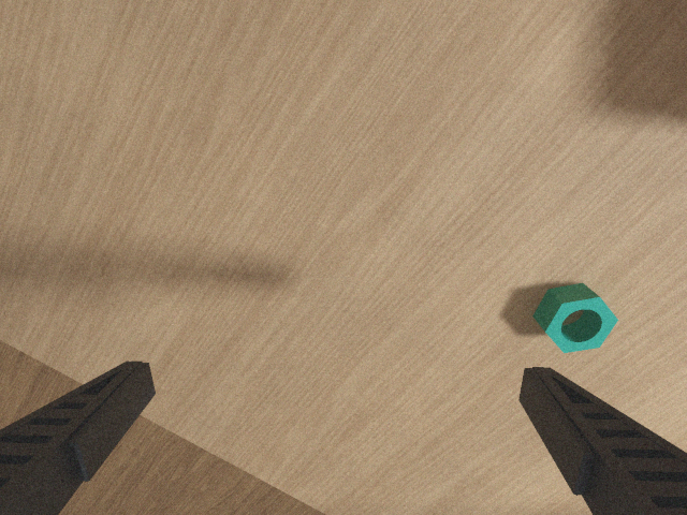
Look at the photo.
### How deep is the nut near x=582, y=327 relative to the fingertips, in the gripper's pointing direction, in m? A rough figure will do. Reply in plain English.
To be level with the nut near x=582, y=327, the gripper must still advance 0.05 m.

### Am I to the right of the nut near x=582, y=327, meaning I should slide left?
nope

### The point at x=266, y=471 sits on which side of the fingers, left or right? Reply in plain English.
Measured against the claw, the point at x=266, y=471 lies left.

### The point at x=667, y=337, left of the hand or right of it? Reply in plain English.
Relative to my fingers, the point at x=667, y=337 is on my right.

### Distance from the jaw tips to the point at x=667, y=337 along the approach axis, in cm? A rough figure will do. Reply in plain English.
Projected onto the approach axis, the distance from the fingertips to the point at x=667, y=337 comes to 5 cm.

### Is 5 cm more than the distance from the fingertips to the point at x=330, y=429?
nope

